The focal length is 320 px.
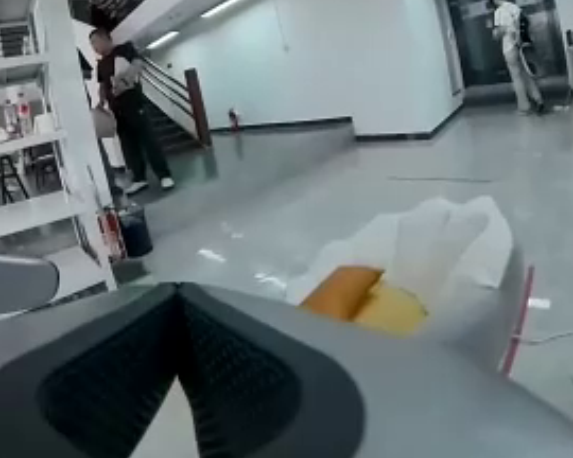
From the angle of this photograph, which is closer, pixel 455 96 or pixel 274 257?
pixel 274 257

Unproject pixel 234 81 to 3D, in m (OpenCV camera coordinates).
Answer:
(-0.849, -2.604, 5.251)

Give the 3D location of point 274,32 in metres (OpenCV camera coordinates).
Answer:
(-0.047, -2.985, 4.371)

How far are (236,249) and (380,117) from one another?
293.9 cm

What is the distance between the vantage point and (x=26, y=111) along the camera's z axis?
3.774 feet

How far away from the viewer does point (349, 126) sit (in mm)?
4354

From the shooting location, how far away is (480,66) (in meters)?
4.85

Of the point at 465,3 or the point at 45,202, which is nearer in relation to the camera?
the point at 45,202

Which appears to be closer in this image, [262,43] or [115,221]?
[115,221]

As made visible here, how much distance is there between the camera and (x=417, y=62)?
11.668 ft

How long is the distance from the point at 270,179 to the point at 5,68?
253.9 cm

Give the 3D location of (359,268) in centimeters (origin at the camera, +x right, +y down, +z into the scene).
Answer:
(25.5, 14.0, 119.1)

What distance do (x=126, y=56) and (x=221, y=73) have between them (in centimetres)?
341.6

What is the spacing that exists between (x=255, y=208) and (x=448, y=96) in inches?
142.29

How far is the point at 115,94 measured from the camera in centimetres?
220.0

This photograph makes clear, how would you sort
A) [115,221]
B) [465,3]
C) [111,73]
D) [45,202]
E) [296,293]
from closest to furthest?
[296,293], [45,202], [115,221], [111,73], [465,3]

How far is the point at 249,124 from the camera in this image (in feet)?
17.95

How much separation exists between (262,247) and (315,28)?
350.1 centimetres

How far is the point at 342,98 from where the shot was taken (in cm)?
428.0

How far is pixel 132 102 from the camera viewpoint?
2.34 meters

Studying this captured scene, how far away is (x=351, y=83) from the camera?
4.12m

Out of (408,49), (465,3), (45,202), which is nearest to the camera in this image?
(45,202)

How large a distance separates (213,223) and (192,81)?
281.1 centimetres
